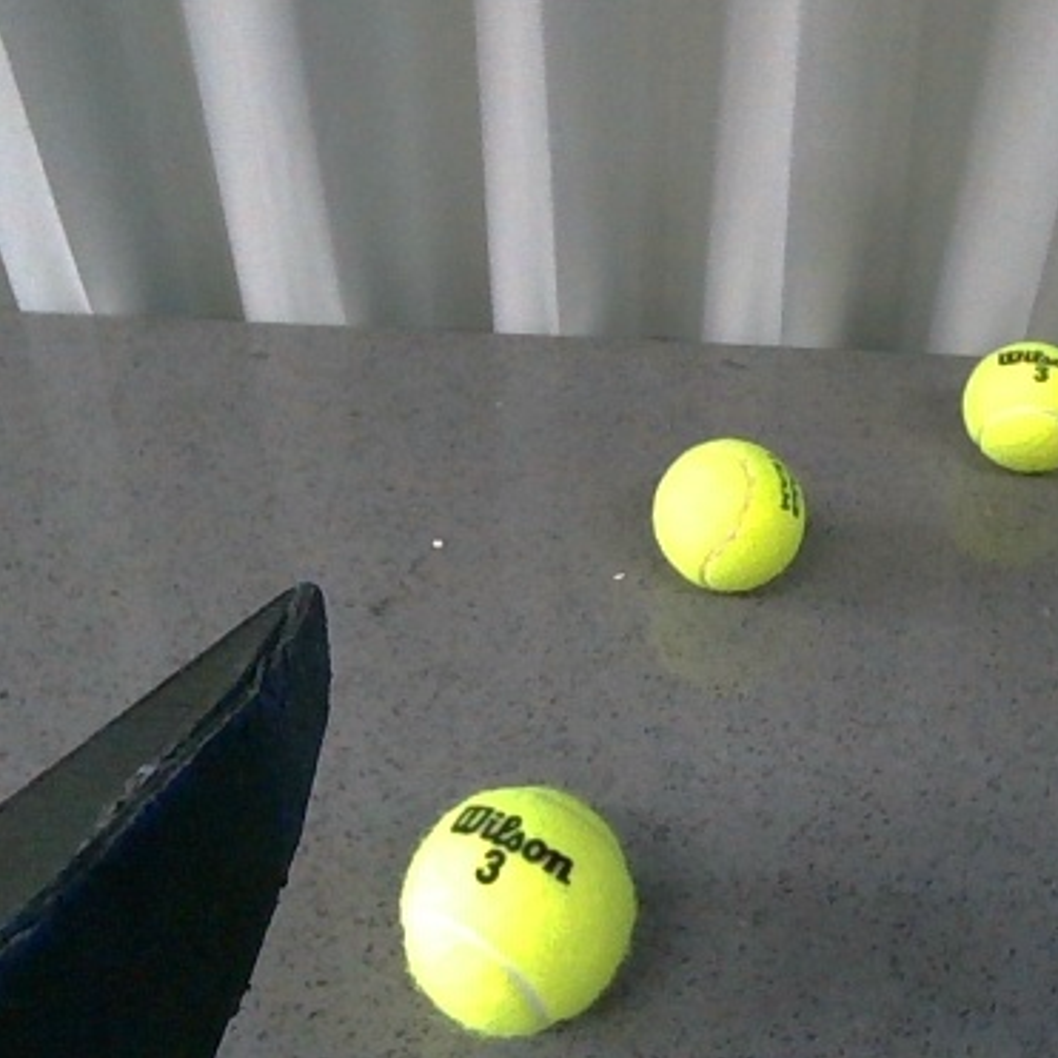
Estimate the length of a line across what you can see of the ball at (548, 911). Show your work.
True size ~ 6.8 cm
Opposite edges: (400, 911), (637, 911)
Size in the image = 637 - 400 = 237 px
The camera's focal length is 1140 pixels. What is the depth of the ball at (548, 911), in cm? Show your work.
Depth = focal length * true size / size in the image = 1140 * 6.8 / 237 = 32.7 cm
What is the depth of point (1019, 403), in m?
0.581
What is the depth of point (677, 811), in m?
0.407
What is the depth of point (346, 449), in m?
0.595
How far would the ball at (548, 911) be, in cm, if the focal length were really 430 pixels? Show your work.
Depth = focal length * true size / size in the image = 430 * 6.8 / 237 = 12.3 cm
